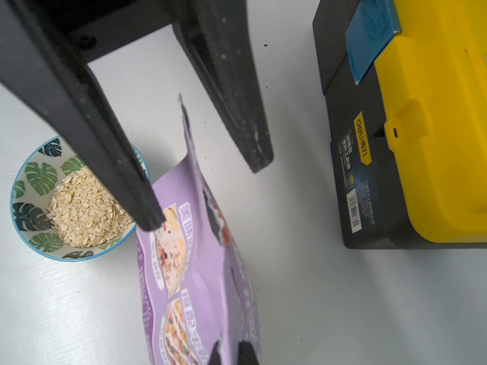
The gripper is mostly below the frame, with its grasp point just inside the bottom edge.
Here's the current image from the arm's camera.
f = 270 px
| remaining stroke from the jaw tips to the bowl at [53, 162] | 7.7 inches |
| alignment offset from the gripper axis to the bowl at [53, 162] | 7.2 inches to the left, 0.0 inches up |
